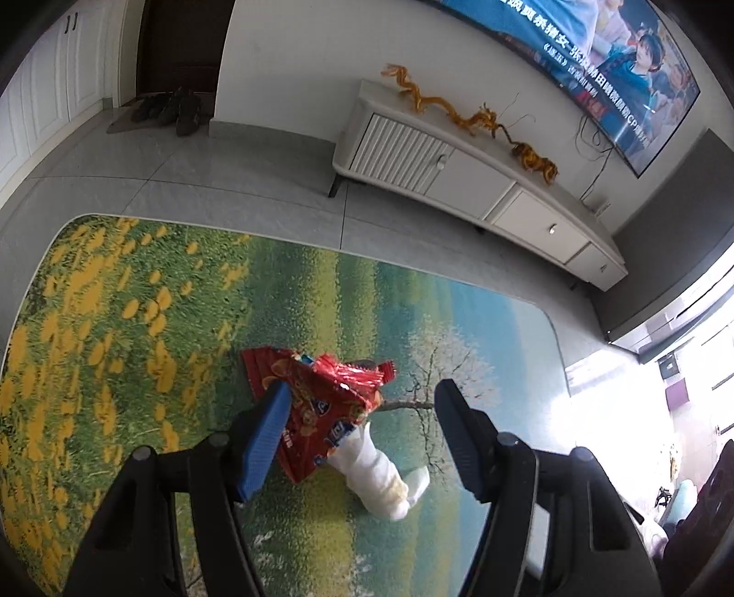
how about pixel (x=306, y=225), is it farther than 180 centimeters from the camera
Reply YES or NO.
NO
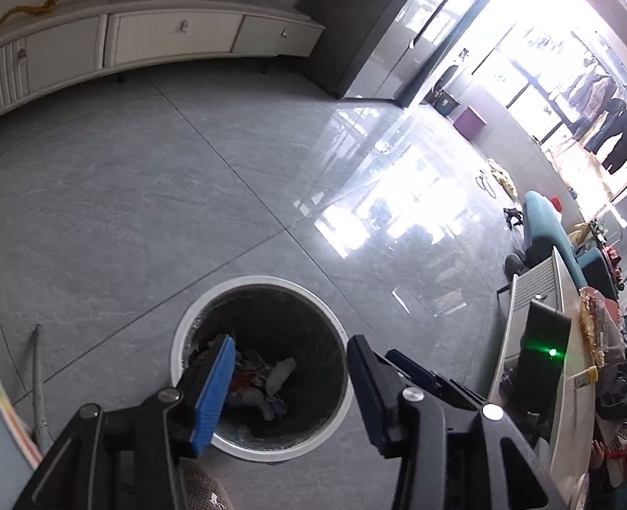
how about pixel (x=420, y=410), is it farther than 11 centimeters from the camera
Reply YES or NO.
NO
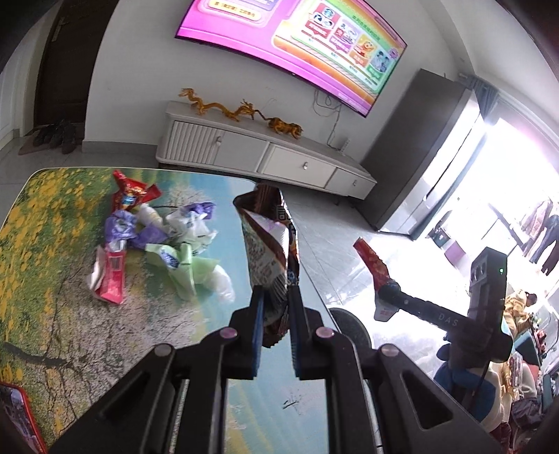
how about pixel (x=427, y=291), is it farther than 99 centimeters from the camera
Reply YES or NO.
YES
